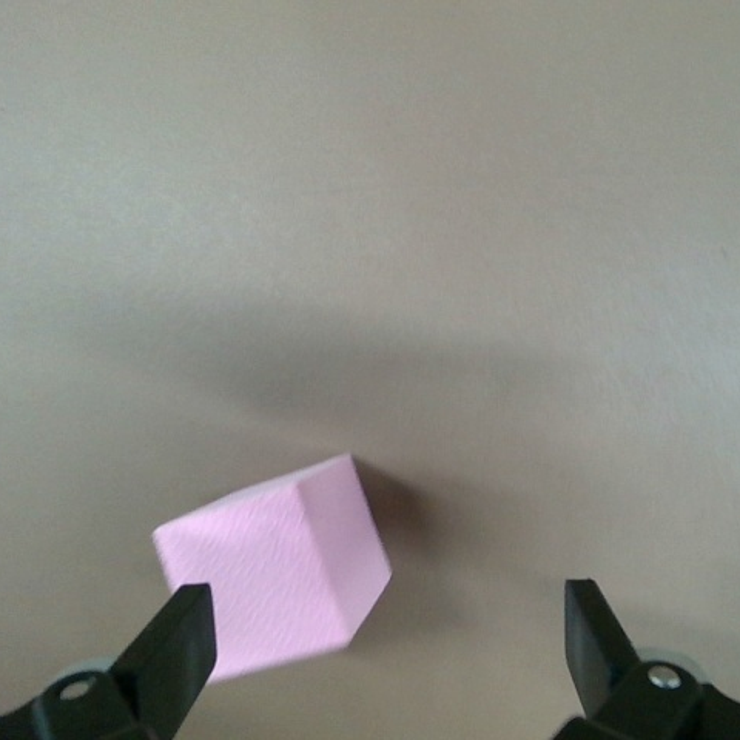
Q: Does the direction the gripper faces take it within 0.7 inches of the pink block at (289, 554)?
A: No
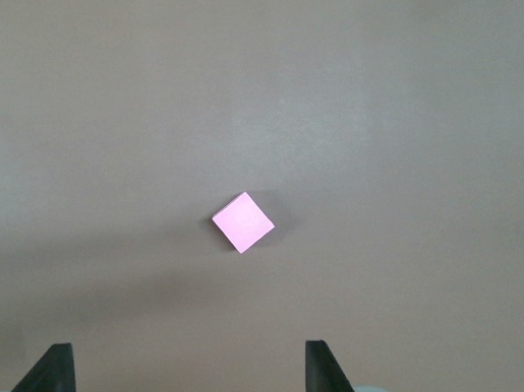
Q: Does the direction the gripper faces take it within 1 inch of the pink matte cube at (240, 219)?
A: No
